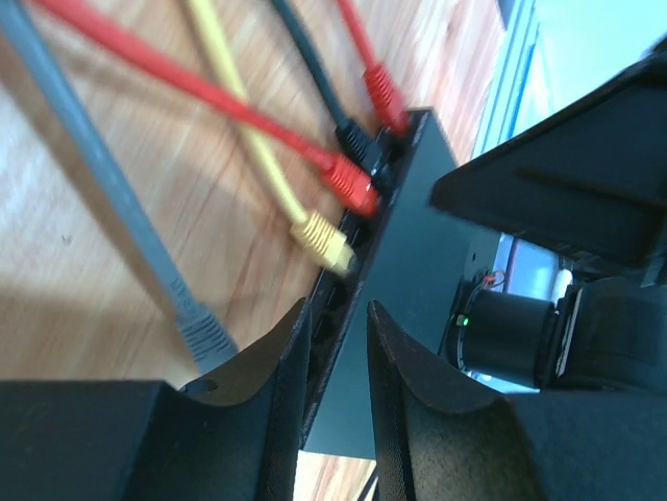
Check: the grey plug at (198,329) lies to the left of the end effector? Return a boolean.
true
